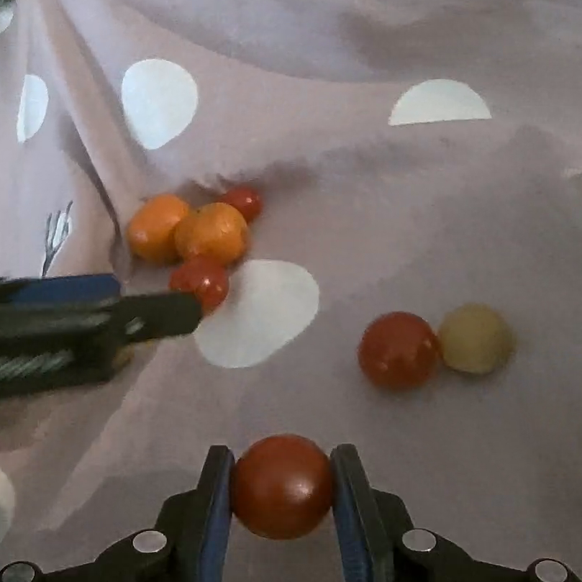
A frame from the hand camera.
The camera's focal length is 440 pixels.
Q1. A person stands across from the camera looking straight at it. To that person, is the red tomato at x=398, y=355 on the left or right side of the red fruit at x=202, y=277?
A1. left

Q2. If the red fruit at x=202, y=277 is towed to the left on screen, is it being pulled toward the yellow-green fruit at x=478, y=342?
A2. no

Q3. If a cord tied at the lens exactly reached the red fruit at x=202, y=277, would it be too short for the red tomato at x=398, y=355?
A3. no

Q4. Rotating the image by a half turn, which half holds the yellow-green fruit at x=478, y=342, left or right?
A4. left

Q5. With fake shallow focus locked on the nearest part of the scene, which of the red fruit at x=202, y=277 or the red tomato at x=398, y=355 would look softer?
A5. the red fruit

